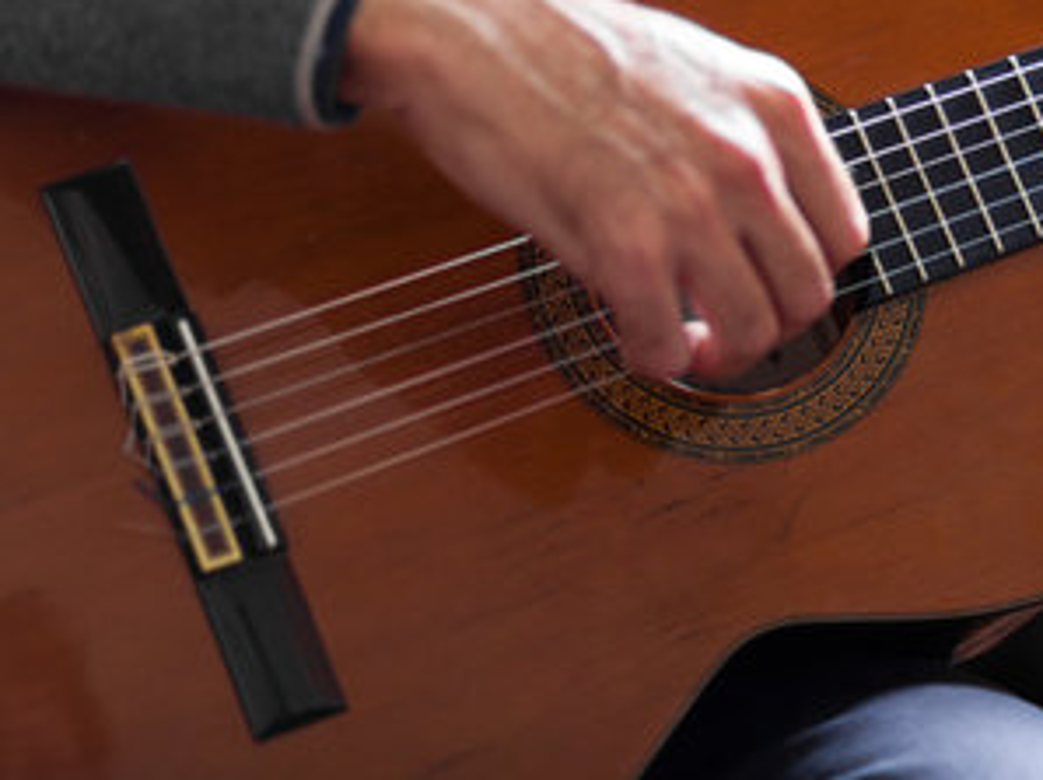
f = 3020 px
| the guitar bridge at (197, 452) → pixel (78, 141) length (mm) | 107 |
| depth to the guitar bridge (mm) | 959 |
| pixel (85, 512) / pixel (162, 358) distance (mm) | 54 |
